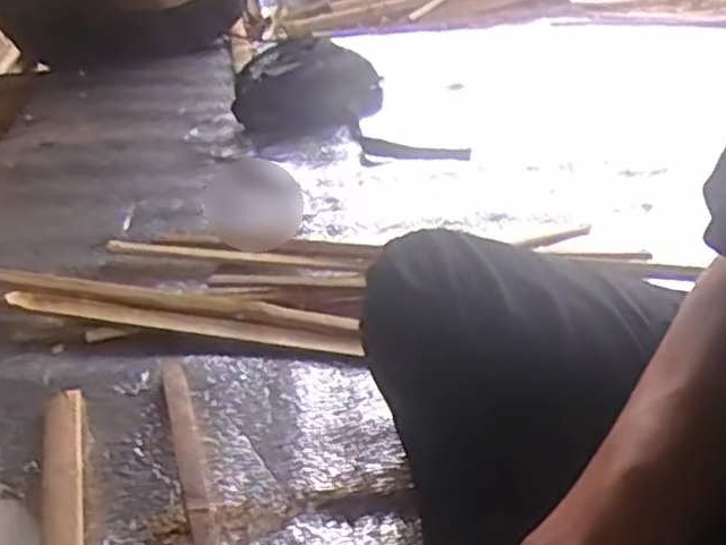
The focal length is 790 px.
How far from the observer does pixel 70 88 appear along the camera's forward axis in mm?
1302

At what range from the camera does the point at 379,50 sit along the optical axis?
1330mm

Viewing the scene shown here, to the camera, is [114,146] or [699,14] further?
[699,14]

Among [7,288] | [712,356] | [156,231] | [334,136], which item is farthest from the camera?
[334,136]

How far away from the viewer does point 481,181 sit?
0.972m

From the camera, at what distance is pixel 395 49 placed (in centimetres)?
135.9

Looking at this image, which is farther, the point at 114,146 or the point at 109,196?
the point at 114,146

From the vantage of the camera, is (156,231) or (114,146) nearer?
(156,231)

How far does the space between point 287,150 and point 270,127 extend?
0.180 feet

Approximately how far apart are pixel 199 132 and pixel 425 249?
0.622m

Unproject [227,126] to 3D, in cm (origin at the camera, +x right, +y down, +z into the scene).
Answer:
(-18.7, -20.3, 115.4)

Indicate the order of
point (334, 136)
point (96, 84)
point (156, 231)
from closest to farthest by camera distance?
point (156, 231)
point (334, 136)
point (96, 84)

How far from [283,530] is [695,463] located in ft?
1.068

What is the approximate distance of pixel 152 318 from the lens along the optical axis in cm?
76.7

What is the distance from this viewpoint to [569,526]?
0.328 metres

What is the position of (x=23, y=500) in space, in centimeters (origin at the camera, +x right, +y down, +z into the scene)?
(-25.4, 17.3, 61.9)

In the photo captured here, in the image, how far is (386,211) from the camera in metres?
0.930

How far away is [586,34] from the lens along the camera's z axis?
1430mm

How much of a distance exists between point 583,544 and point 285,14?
1402 mm

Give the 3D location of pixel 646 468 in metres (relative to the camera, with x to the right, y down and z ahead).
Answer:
(0.126, 0.087, 0.333)

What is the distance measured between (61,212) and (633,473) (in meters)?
0.796

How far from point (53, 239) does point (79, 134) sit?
284mm

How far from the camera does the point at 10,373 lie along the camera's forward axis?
0.743 metres
